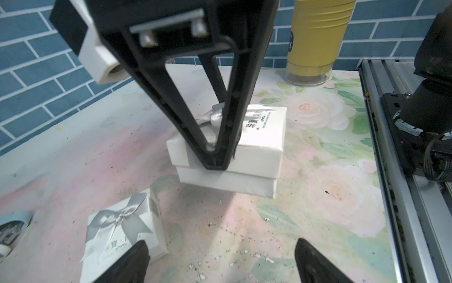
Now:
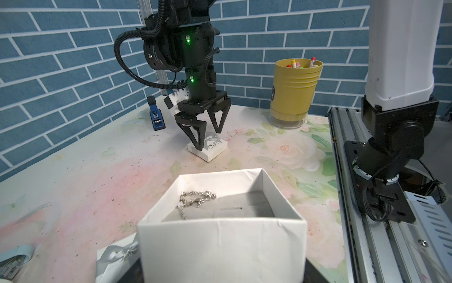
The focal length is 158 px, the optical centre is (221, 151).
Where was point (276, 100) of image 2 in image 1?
[294, 50]
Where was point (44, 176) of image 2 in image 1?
[44, 147]
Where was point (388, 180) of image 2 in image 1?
[445, 134]
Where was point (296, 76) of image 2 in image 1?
[322, 11]
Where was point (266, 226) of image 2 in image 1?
moved
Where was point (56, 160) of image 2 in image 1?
[57, 132]
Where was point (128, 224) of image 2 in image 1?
[127, 190]
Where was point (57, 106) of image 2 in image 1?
[51, 73]
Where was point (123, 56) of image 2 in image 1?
hidden
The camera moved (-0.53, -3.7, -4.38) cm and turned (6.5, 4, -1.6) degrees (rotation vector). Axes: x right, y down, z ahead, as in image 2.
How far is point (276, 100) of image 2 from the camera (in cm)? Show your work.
In image 1: (294, 50)
Lens distortion: small, but non-square pixels can throw off triangulation
Depth ≈ 45.3 cm
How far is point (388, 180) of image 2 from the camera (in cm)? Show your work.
In image 1: (445, 134)
Lens distortion: small
With the camera's turn undone = (445, 134) rotated by (-6.5, -4, 1.6) degrees = (414, 158)
Shift in x = 414 - 388 = 26 px
Pixels from centre = 414 - 221 = 193 px
Depth = (focal length * move right - pixels from centre * move ahead) / shift = (158 * (-0.53) - 193 * (-4.38)) / 26 = (-83.74 - (-845.34)) / 26 = 761.6 / 26 = 29.3 cm
